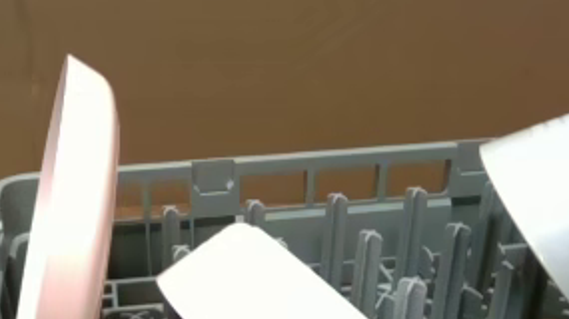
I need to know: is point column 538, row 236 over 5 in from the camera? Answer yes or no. Yes
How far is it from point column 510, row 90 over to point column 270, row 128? 21.3 cm
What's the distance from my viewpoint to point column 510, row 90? 63.3 cm
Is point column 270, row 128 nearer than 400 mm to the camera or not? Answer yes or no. No
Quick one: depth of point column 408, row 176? 52.6 cm
